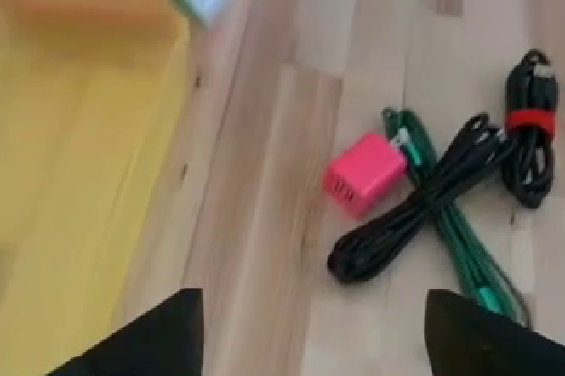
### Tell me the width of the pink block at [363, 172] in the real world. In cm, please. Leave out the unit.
5.0

